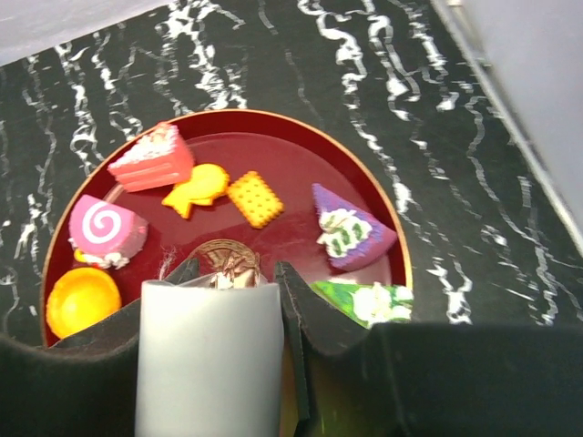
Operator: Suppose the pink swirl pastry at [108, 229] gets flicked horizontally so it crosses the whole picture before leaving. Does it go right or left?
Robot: right
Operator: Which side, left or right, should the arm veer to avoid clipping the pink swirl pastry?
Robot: right
